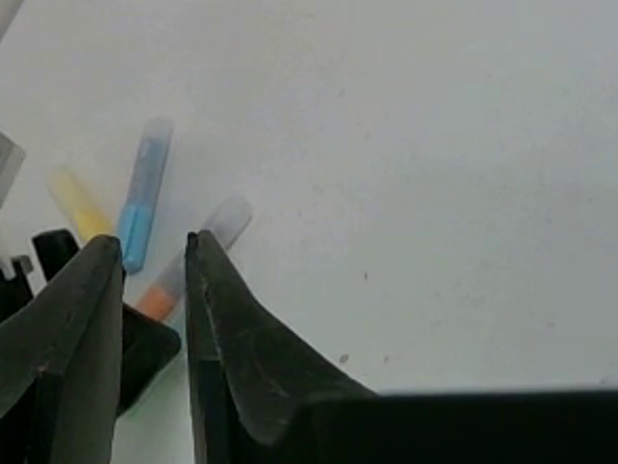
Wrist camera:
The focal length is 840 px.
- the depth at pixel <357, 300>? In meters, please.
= 0.462
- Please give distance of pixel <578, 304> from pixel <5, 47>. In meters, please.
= 0.620
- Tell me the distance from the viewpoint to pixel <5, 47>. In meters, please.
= 0.797
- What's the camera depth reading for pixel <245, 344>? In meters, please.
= 0.094
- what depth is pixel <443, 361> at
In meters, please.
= 0.423
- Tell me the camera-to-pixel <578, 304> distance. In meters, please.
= 0.401
